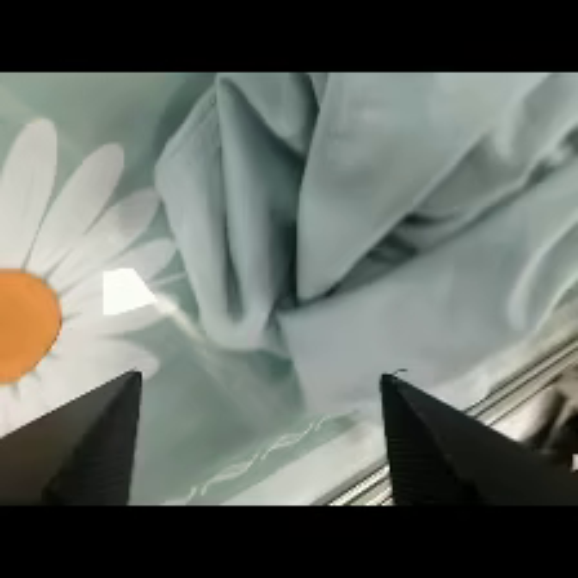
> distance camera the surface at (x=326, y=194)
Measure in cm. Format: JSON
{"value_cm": 23.5}
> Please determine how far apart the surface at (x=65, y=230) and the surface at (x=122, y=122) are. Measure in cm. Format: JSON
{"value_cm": 3.5}
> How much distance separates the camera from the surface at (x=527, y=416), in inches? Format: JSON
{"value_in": 20.6}
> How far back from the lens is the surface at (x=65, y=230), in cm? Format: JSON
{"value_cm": 17.9}
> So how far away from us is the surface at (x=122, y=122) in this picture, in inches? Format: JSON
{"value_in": 6.9}
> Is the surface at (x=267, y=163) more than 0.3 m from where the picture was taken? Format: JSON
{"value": false}
